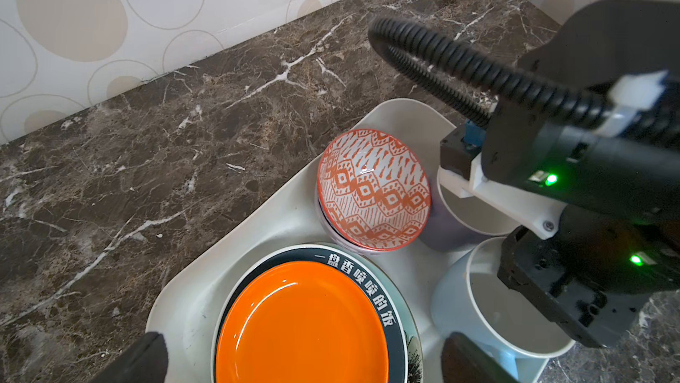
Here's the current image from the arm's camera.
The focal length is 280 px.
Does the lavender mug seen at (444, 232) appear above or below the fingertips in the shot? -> In the shot, the lavender mug seen at (444, 232) is above the fingertips.
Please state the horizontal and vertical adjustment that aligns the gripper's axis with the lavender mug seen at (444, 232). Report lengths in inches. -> In the gripper's own frame, pointing the fingers straight at the lavender mug seen at (444, 232) calls for a shift of 5.6 in right and 2.9 in down.
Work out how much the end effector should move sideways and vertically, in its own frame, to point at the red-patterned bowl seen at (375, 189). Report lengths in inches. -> It's 3.4 in right and 2.3 in down.
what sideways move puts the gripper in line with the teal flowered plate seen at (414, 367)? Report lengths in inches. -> It comes to 4.3 in right.
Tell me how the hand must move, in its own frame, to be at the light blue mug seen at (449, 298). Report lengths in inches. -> Move the gripper 5.1 in right, 4.1 in down and 4.7 in forward.
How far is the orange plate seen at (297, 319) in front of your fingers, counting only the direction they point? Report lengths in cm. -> Approx. 12.4 cm.
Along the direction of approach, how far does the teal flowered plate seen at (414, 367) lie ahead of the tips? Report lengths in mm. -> Looks like 107 mm.
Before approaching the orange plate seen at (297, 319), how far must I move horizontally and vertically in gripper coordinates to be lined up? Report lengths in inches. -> Aligning the claw with the orange plate seen at (297, 319) in gripper coordinates takes 0.1 in left and 5.3 in down.
